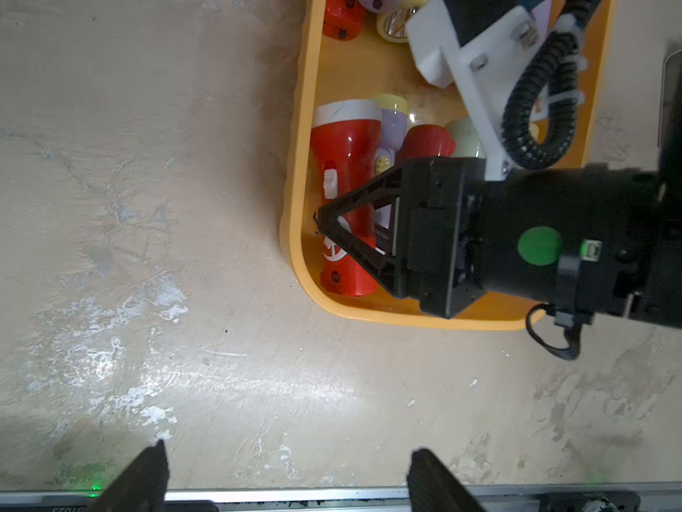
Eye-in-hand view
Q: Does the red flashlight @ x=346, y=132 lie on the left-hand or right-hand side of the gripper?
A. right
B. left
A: A. right
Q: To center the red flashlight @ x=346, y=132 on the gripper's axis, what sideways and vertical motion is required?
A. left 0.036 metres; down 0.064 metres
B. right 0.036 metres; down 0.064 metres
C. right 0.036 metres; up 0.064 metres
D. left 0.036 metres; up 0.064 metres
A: C. right 0.036 metres; up 0.064 metres
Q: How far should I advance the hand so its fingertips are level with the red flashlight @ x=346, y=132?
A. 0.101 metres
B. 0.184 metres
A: B. 0.184 metres
